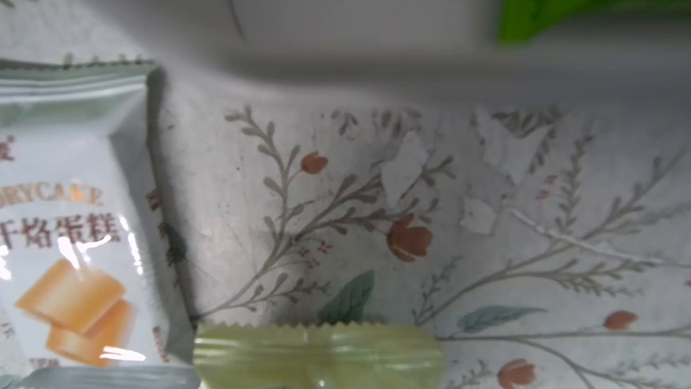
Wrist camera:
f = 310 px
Prompt: Say how far the tool tip is from the whitish packet @ (x=33, y=139). [cm]
Response: 9.4 centimetres

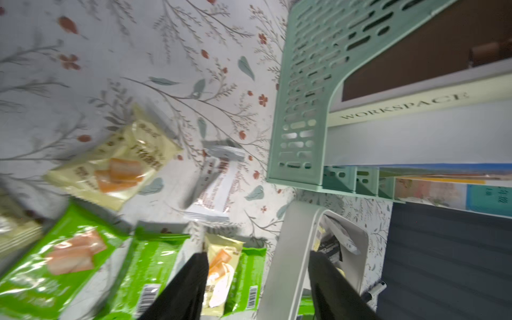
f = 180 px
Prompt: Say how far the tool tip is from the pale yellow packet @ (x=223, y=249). [cm]
Response: 12.3 centimetres

